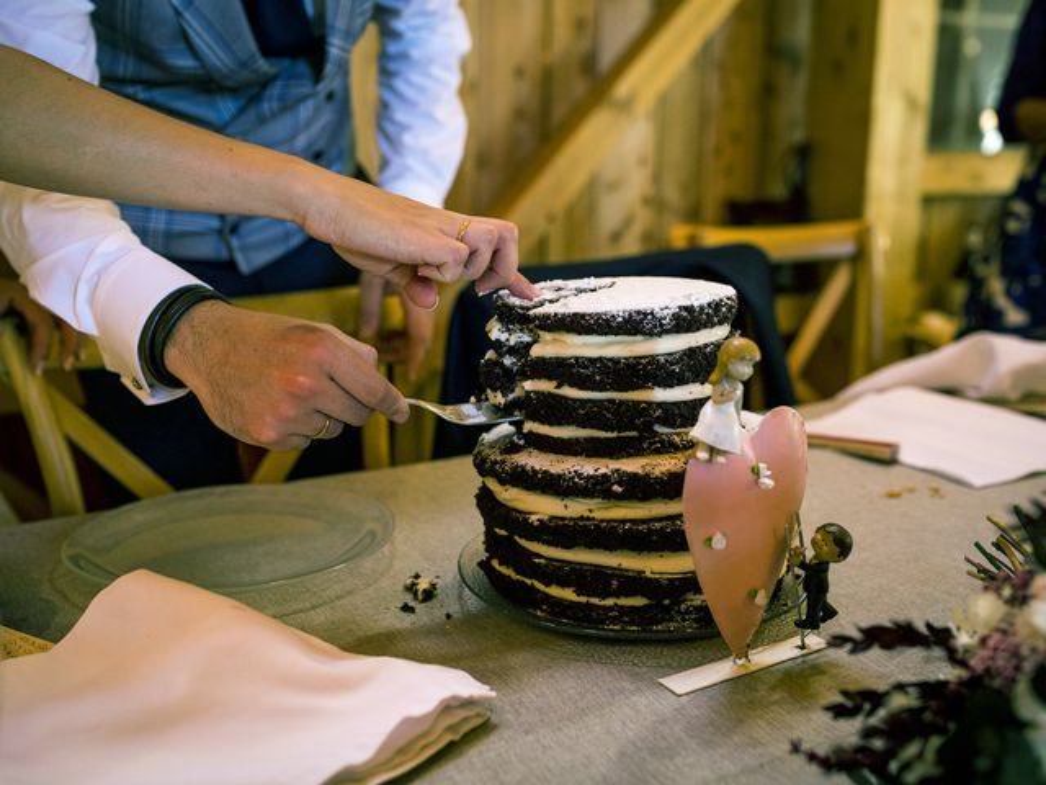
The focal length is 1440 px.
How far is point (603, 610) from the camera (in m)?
0.740
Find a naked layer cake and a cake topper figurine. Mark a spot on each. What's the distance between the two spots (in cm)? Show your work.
Naked layer cake: at (598, 448), depth ≈ 74.5 cm
Cake topper figurine: at (742, 501), depth ≈ 68.0 cm
Difference in the image plane ≈ 6.8 cm
Depth difference = 74.5 - 68.0 = 6.5 cm
Straight-line distance = √(difference in the image plane² + depth difference²) = √(6.8² + 6.5²) = 9.4 cm
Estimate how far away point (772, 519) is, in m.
0.689
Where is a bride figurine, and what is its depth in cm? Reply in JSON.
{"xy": [724, 401], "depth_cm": 66.6}
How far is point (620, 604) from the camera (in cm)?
73.7
